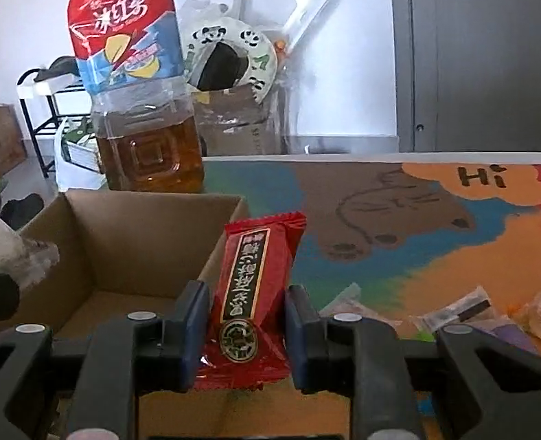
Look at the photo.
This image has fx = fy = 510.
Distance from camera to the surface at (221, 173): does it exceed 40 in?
no
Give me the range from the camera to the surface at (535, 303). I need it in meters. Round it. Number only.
0.33
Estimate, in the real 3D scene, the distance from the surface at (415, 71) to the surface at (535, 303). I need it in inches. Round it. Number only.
68
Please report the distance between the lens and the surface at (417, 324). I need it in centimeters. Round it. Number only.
34
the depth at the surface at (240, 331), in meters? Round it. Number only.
0.12
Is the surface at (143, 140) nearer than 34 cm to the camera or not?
no
